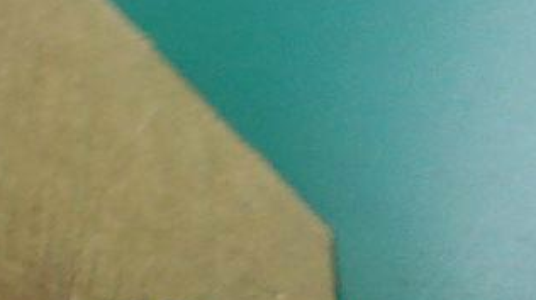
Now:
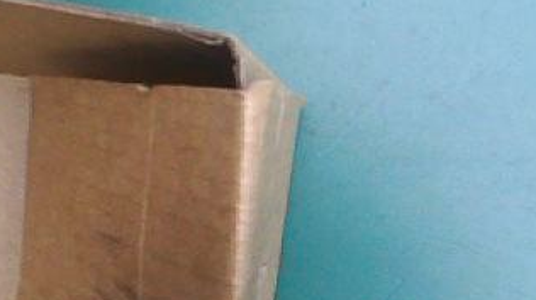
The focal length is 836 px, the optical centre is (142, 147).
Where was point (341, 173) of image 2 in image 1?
out of view
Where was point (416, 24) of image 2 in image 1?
[497, 171]
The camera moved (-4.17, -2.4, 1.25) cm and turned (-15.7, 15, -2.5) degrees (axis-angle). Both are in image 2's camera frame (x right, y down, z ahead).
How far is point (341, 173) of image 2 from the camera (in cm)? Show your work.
Match in image 1: out of view, so can't triangulate
Depth ≈ 25.0 cm
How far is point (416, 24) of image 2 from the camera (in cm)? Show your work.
Match in image 1: (497, 171)
Lens distortion: small
With the camera's turn undone = (497, 171) rotated by (15.7, -15, 2.5) degrees = (268, -46)
Parallax in x = 268 - 416 = -148 px
Pixels from centre = 268 - 142 = 126 px
Depth = (focal length · move right - pixels from centre · move ahead) / parallax = (836 · (-4.17) - 126 · 1.25) / (-148) = (-3486.12 - 157.5) / (-148) = -3643.62 / (-148) = 24.6 cm
